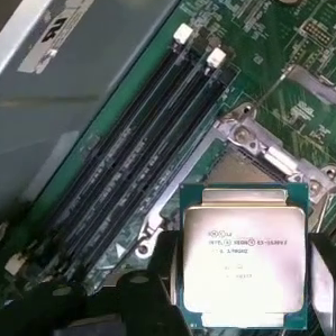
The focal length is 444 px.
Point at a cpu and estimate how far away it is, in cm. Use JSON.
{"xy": [242, 251], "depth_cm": 13.4}
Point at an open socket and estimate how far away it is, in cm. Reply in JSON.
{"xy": [274, 152], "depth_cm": 22.4}
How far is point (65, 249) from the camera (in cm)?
24.1
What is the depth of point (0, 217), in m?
0.223
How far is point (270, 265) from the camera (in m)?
0.134
